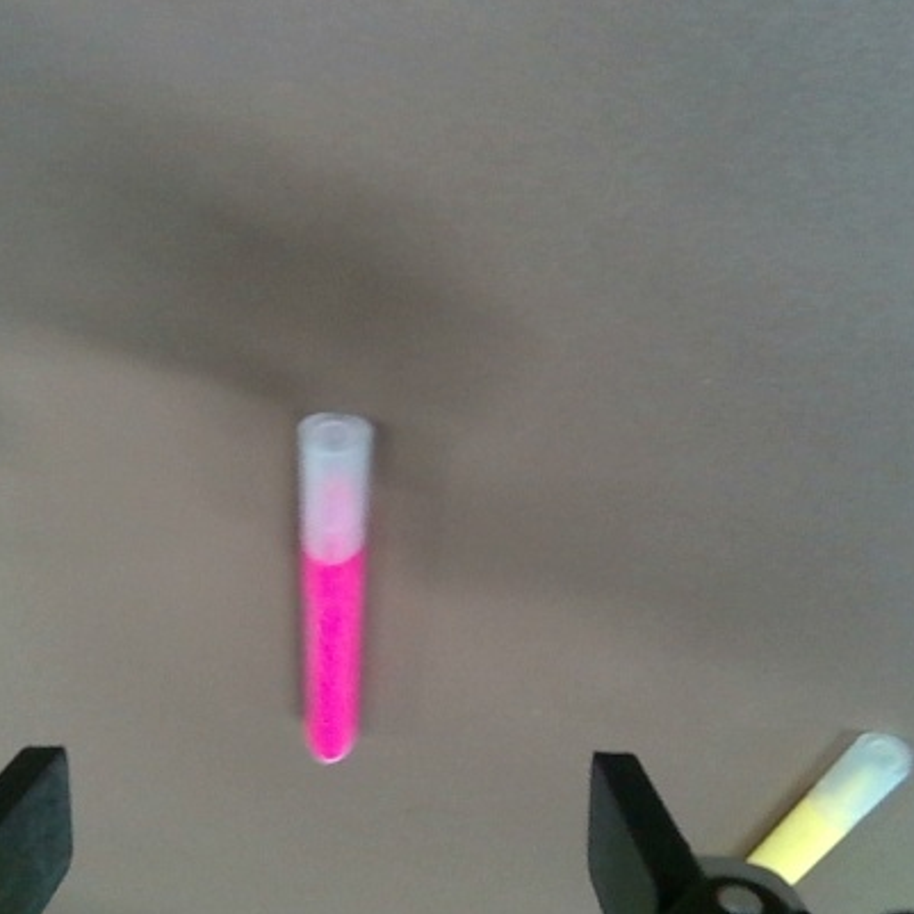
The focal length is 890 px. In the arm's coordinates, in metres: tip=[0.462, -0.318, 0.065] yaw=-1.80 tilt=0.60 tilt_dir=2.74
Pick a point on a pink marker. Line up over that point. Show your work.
Pink marker: at (333, 611)
Going straight down, the gripper lands at: (373, 544)
Error right in the picture ≈ -0.010 m
Error up in the picture ≈ -0.019 m
Picture right, in the arm's axes = (cos(yaw), sin(yaw)) = (cos(-1.80), sin(-1.80)) = (-0.227, -0.974)
Picture up, in the arm's axes = (-sin(yaw), cos(yaw)) = (0.974, -0.227)
Move = error right * picture right + error up * picture up = -0.010 * (-0.227, -0.974) + (-0.019) * (0.974, -0.227) = (-0.016, 0.014) m
Target = tip + move = (0.462, -0.318) + (-0.016, 0.014) = (0.446, -0.304) m
Length of the move = sqrt((-0.016)^2 + 0.014^2) = 0.021 m
Lined up already (within 0.02 m)? 0.021 >= 0.02, so no
